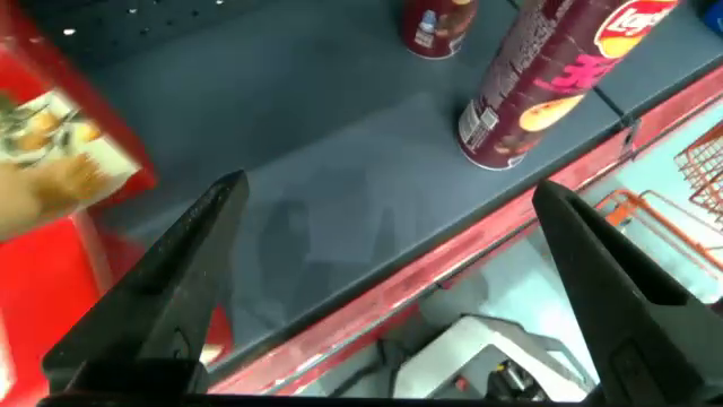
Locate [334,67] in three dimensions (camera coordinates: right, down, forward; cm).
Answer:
(-2.5, -13.5, 35.5)

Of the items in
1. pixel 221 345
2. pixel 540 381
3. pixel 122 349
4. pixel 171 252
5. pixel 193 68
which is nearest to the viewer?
pixel 122 349

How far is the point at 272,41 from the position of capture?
360 millimetres

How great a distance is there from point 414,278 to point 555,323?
3.396ft

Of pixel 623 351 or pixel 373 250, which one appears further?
pixel 373 250

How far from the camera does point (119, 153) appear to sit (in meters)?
0.238

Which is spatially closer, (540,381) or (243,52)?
(243,52)

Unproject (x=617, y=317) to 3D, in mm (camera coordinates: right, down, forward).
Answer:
(60, 25, 86)

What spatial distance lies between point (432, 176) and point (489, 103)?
78mm

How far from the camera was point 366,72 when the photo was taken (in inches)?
13.97

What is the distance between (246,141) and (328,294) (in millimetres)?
149

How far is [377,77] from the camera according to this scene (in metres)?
0.354

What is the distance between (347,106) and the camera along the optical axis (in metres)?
0.340

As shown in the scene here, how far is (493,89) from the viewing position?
26.2 centimetres

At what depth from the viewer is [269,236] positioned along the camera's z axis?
0.293 meters

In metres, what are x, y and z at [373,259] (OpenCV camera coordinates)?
(0.010, 0.040, 0.292)

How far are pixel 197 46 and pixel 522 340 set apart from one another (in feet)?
3.130

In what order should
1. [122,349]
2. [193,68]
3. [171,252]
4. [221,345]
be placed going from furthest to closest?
[193,68] > [221,345] > [171,252] > [122,349]

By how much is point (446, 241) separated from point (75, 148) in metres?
0.260

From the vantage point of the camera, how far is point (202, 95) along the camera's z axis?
335 millimetres

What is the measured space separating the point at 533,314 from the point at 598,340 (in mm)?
1175

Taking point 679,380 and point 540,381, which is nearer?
point 679,380

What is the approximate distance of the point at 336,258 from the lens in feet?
0.953
